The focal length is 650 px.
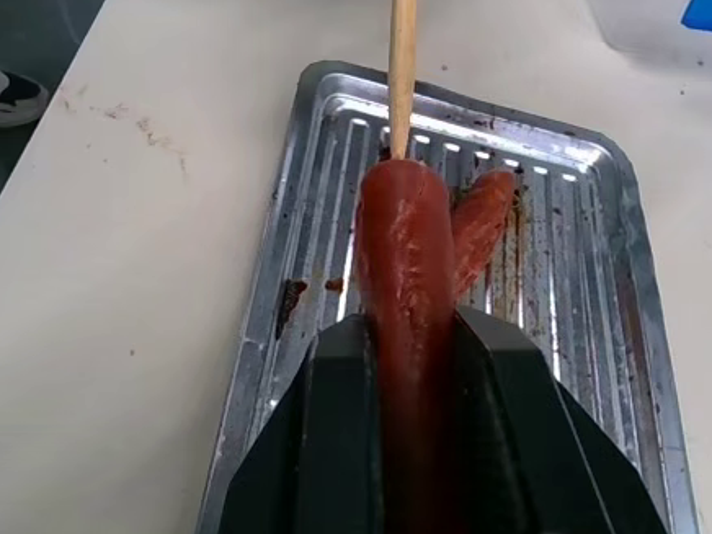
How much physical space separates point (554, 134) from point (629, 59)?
9.2 centimetres

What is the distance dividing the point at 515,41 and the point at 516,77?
0.025 meters

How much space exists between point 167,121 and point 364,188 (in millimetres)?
146

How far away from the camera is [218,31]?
9.90 inches

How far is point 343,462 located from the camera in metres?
0.061

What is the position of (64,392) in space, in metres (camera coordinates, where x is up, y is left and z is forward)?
(-0.033, 0.075, 0.168)

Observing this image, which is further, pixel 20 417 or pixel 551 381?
pixel 20 417

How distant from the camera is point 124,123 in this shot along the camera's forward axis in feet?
0.721

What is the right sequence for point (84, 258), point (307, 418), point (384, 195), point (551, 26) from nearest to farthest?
point (307, 418)
point (384, 195)
point (84, 258)
point (551, 26)

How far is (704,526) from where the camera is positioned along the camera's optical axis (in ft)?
0.628

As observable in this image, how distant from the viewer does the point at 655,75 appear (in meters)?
0.304

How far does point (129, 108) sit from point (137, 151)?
0.062ft

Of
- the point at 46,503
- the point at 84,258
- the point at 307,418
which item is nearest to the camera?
the point at 307,418

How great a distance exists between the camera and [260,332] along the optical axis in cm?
18.1

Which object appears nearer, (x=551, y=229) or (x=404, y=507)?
(x=404, y=507)

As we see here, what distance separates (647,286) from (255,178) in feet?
0.462

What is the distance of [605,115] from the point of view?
28.0 centimetres

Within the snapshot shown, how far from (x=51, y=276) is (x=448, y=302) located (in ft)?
0.443

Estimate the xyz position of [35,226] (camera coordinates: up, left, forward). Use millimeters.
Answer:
(12, 94, 192)

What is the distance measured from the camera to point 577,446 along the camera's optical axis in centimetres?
6.4

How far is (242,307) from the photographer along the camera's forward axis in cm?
19.2

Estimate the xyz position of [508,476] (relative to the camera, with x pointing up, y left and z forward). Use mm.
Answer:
(-20, -15, 61)

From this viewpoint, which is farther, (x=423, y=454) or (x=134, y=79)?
(x=134, y=79)
